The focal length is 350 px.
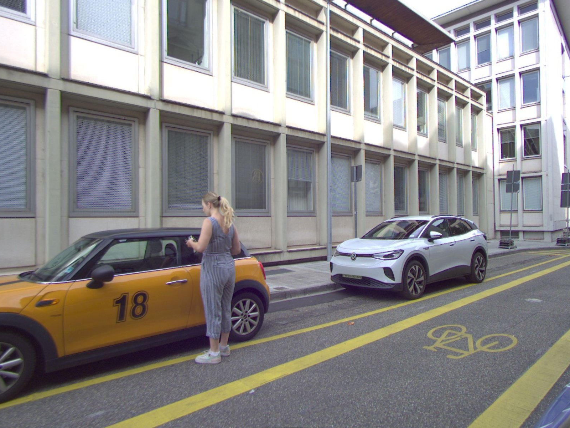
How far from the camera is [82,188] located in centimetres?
768

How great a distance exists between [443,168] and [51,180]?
16.8m

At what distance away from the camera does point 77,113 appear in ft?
24.9

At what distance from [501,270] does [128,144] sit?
34.9ft

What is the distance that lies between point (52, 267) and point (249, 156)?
701 centimetres

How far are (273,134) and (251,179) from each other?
4.92ft

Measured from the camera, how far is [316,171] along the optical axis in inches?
477

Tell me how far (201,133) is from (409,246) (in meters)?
5.97

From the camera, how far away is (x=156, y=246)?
4911 millimetres

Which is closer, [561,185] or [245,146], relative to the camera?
[245,146]

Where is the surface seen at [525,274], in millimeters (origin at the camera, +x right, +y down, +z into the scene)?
(6378, 1545, 9258)

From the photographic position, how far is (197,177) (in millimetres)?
9785

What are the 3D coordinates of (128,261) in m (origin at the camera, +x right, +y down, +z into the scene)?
(-2.24, 0.66, 5.13)

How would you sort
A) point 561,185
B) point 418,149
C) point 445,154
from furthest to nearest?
point 561,185, point 445,154, point 418,149

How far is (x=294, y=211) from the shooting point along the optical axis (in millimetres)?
11422

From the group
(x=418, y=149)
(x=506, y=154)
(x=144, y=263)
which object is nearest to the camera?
(x=144, y=263)

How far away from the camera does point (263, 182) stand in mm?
11092

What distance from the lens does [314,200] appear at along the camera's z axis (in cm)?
1203

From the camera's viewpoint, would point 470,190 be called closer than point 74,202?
No

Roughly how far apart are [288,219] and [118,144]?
5279 millimetres

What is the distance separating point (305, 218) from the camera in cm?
1175

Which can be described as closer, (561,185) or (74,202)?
(74,202)

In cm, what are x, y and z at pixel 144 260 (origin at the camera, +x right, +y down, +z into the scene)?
(-204, 65, 518)
